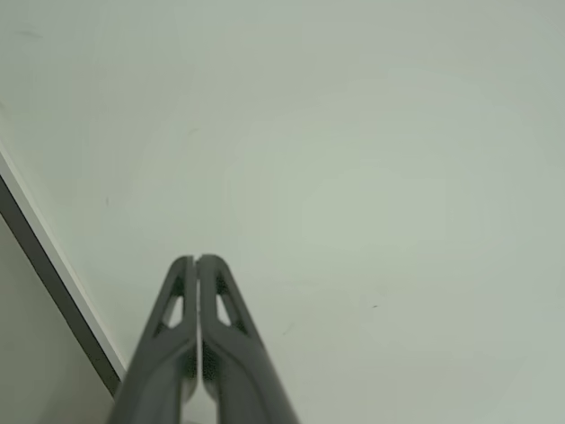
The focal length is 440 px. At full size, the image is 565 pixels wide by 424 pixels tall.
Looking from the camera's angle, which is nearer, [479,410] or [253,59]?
[253,59]

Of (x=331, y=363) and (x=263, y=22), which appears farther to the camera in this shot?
(x=331, y=363)

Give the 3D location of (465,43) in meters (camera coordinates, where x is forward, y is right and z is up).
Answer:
(0.643, 0.236, 0.221)

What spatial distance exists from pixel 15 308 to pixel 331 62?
65.0cm

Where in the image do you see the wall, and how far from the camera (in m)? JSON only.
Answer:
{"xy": [420, 115], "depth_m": 0.685}

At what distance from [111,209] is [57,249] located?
0.465 feet

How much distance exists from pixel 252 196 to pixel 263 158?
0.067 metres

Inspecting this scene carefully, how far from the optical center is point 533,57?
65.9 centimetres

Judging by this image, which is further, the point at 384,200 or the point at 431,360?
the point at 431,360

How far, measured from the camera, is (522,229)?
78.8 cm

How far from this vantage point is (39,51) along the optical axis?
58.7cm

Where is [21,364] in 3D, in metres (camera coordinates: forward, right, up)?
(0.665, -0.441, -0.261)

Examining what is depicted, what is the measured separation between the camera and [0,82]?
0.598 metres

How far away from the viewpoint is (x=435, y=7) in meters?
0.619

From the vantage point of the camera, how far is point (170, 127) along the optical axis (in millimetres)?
658

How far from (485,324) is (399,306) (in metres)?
0.165

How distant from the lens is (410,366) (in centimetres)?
92.7

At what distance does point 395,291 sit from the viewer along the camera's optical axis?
0.835m
